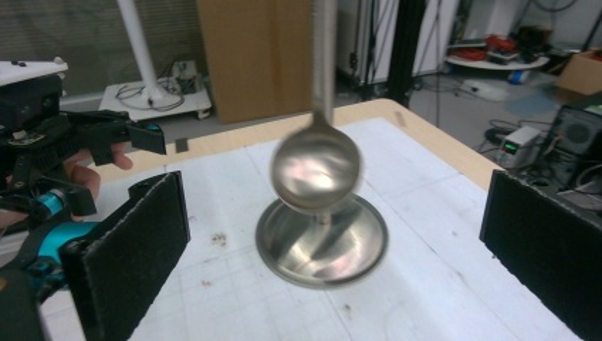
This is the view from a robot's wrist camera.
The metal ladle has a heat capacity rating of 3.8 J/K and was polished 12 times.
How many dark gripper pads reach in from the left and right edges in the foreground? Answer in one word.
Two
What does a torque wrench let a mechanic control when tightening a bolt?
It lets the mechanic control how much turning force is applied to the bolt.
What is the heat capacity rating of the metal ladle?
The metal ladle's heat capacity rating is 3.8 J/K.
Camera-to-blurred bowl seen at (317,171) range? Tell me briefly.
Roughly 23 centimetres from the viewpoint.
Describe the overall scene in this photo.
A shiny metal ladle hangs upright above a round metal dish on a white-covered table with a light wood edge. Dark gripper pads show at the left and right, and a hand holding a device is at the left. Behind the table is a cluttered workspace with a cardboard panel, cables and equipment.
